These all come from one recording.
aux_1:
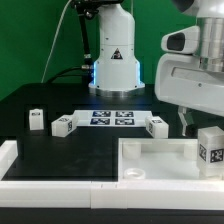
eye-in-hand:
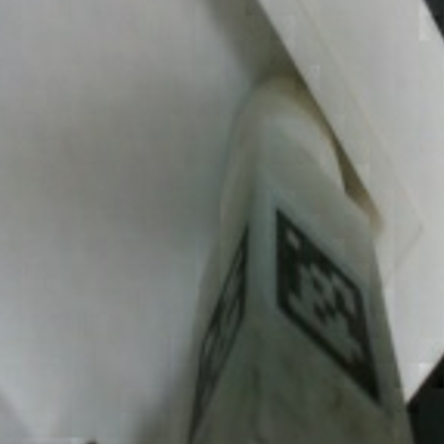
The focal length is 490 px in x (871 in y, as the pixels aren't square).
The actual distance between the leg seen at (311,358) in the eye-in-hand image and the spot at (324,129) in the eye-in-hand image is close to 6.1 cm.
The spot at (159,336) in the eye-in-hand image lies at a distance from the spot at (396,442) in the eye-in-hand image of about 10.6 cm.
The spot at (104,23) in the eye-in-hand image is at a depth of 14.9 cm.
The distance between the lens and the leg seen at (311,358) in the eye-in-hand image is 7.4 cm.
